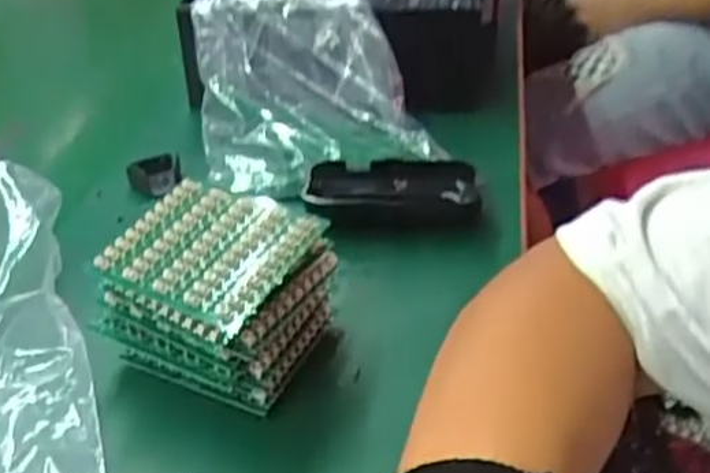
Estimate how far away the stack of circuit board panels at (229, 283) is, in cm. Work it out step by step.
Endpoints: (98, 254), (322, 338)
Physical size ≈ 12.0 cm
Size in the image = sqrt((322 - 98)^2 + (338 - 254)^2) = 239 px
Focal length ≈ 840 px
Depth = focal length * physical size / size in the image = 840 * 12.0 / 239 = 42.2 cm
